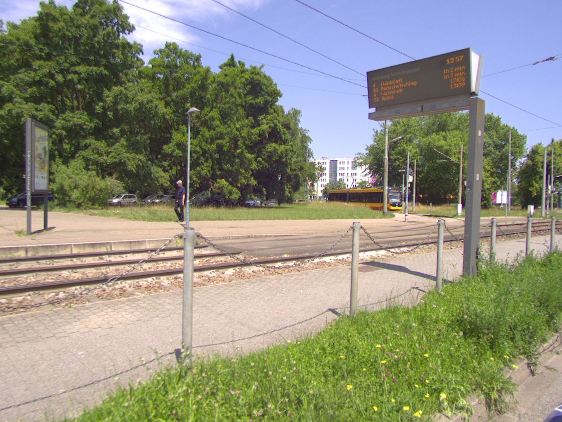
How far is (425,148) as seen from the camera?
252 feet

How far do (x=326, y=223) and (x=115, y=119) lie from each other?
798 inches

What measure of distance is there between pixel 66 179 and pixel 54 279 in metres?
21.4

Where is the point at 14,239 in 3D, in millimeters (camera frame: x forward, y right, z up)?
(9463, -6557, -677)

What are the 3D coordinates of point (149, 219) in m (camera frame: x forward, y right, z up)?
(17.56, -5.80, -0.39)

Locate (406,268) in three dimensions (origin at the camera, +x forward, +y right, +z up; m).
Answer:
(7.56, 2.21, -0.99)

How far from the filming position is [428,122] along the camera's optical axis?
79298 millimetres

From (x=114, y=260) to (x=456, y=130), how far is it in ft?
248

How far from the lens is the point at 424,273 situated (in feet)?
23.3

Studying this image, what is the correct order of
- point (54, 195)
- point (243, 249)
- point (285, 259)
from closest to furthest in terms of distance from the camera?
1. point (285, 259)
2. point (243, 249)
3. point (54, 195)

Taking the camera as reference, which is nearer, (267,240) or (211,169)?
(267,240)

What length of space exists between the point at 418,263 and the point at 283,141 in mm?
41406

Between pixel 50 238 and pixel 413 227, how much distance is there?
17012 millimetres

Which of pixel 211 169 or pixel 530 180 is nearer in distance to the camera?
pixel 211 169

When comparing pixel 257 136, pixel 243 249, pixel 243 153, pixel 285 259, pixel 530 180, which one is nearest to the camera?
pixel 285 259

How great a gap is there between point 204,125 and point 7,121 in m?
16.8

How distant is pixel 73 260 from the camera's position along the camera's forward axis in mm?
8740

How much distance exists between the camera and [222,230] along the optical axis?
14328mm

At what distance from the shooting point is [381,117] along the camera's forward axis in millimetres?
7262

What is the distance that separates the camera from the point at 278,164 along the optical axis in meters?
46.6

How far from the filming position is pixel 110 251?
950 centimetres

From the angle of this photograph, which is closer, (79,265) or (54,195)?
(79,265)

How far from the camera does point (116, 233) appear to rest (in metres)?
12.0
